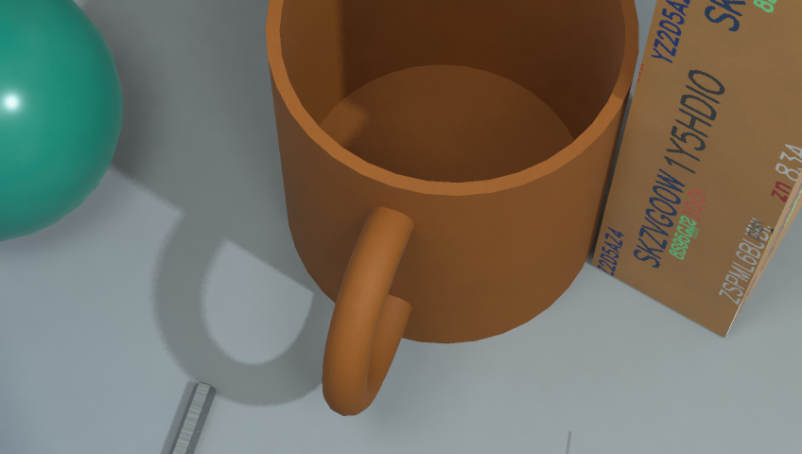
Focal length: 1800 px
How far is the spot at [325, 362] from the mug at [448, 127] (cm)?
about 10.6 centimetres
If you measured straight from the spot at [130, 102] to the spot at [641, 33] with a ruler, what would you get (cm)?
about 13.8 centimetres
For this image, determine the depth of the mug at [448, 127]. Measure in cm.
about 46.9 centimetres
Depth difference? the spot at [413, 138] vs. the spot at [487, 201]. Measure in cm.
about 9.2 centimetres
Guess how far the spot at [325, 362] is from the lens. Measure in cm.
about 38.3 centimetres
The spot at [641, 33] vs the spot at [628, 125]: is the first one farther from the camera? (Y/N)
Y
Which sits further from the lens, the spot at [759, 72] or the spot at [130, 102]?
the spot at [130, 102]
